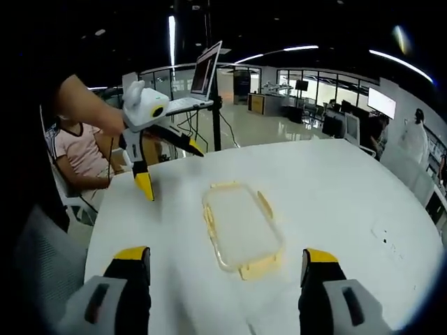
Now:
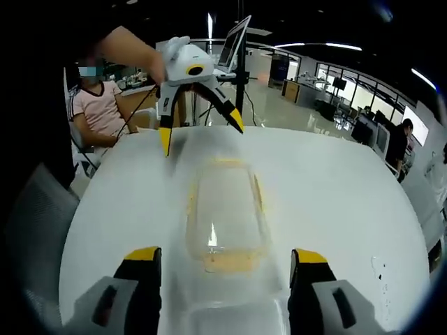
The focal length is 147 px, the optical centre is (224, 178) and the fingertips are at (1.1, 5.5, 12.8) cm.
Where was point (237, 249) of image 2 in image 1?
[263, 254]
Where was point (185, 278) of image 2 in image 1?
[227, 291]
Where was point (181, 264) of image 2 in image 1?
[219, 279]
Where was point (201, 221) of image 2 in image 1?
[225, 240]
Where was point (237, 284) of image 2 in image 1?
[272, 282]
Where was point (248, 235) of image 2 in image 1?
[267, 241]
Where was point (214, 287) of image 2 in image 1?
[252, 291]
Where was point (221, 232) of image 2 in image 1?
[244, 244]
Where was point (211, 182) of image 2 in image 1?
[220, 205]
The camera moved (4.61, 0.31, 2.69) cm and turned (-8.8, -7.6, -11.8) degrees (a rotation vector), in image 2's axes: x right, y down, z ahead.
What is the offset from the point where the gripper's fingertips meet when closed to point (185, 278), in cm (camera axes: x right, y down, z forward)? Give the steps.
Match in image 1: (227, 291)
Lens distortion: too large to triangulate
Depth ≈ 14.4 cm
Right of the camera ≈ -4.7 cm
Down from the camera ≈ 12.1 cm
From the fingertips = (right, down, depth) − fingertips = (-4.7, 12.1, 14.4) − (1.1, 5.5, 12.8) = (-5.8, 6.6, 1.6) cm
If I closed now, would that point be between the fingertips? no
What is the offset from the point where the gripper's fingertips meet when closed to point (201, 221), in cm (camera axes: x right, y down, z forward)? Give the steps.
Match in image 1: (225, 240)
Lens distortion: small
With the camera's turn undone = (225, 240) rotated by (8.8, 7.6, 11.8) degrees = (234, 216)
Parallax in x = 234 − 201 = 33 px
Pixels from centre = 234 − 224 = 10 px
Depth = (focal length × move right − pixels from centre × move ahead) ÷ parallax = (147 × 4.61 − 10 × 2.69) ÷ 33 = (677.67 − 26.9) ÷ 33 = 650.77 ÷ 33 = 19.7 cm
Right of the camera ≈ -3.2 cm
Down from the camera ≈ 6.0 cm
From the fingertips = (right, down, depth) − fingertips = (-3.2, 6.0, 19.7) − (1.1, 5.5, 12.8) = (-4.3, 0.5, 6.9) cm
If I closed now, would that point be between the fingertips? no
